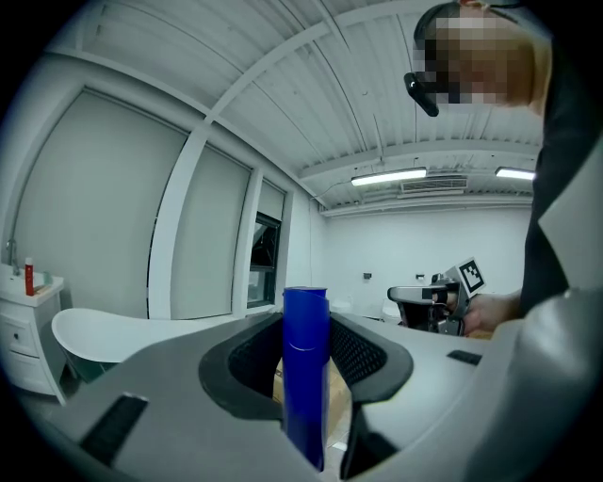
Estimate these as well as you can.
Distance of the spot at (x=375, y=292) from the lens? About 2.86 m
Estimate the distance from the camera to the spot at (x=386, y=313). About 2.27 m
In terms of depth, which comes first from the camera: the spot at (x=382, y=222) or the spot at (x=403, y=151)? The spot at (x=403, y=151)
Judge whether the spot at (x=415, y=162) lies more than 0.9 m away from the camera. Yes
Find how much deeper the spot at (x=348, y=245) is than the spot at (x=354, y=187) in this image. About 0.52 m
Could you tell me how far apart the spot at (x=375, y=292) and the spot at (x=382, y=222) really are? About 1.60 m
